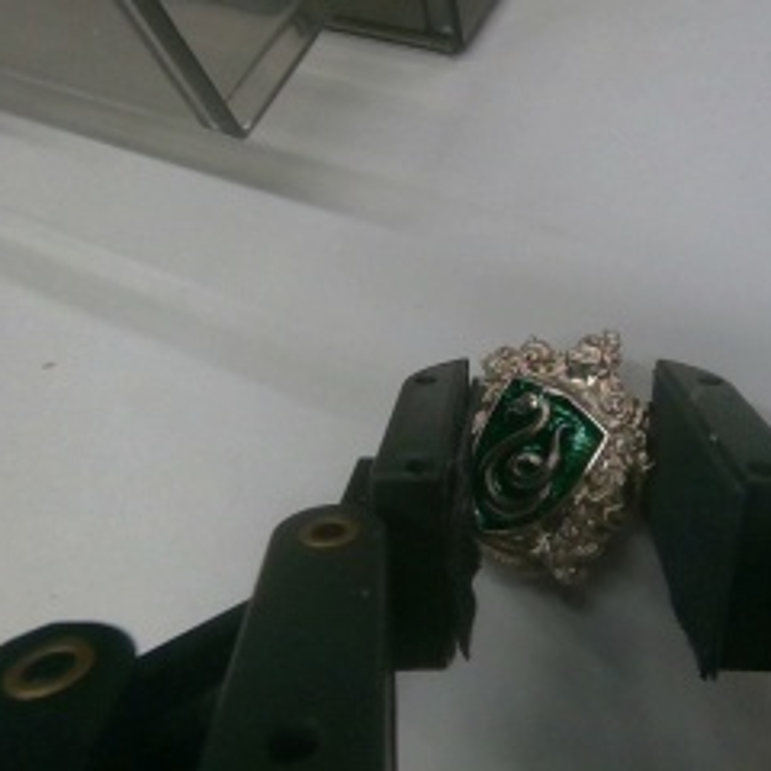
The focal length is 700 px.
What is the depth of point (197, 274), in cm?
14.5
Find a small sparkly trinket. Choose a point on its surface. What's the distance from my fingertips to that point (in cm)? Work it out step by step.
Where the fingertips would meet: at (545, 425), depth ≈ 11.2 cm
Small sparkly trinket: at (560, 422), depth ≈ 10.7 cm
Ahead = object depth − fingertip depth = 10.7 − 11.2 = -0.5 cm
Right of the fingertips ≈ 0.2 cm
Down from the fingertips ≈ -0.1 cm
Straight-line distance = √(ahead² + right² + down²) = √((-0.5)² + 0.2² + (-0.1)²) = 0.5 cm
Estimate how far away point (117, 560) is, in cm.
11.9
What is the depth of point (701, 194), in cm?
13.9
